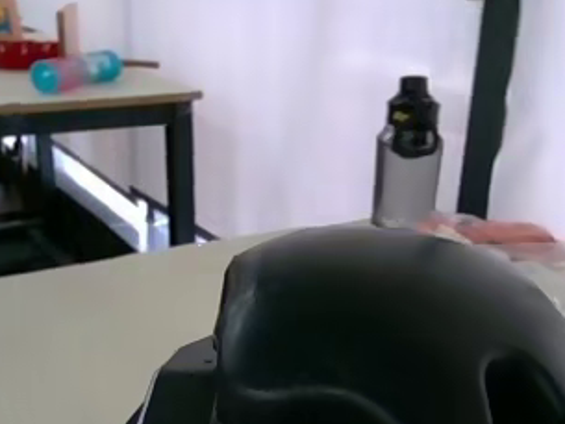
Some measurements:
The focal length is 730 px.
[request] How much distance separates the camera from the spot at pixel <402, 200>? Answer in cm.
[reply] 91.0 centimeters
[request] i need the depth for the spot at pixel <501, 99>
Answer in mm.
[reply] 1068 millimeters
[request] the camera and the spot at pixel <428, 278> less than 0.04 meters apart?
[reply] no
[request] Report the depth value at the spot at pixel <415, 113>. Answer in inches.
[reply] 34.9 inches
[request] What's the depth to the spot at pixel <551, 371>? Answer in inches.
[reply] 2.6 inches
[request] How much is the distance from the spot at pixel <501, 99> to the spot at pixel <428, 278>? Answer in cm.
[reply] 105.6 centimeters
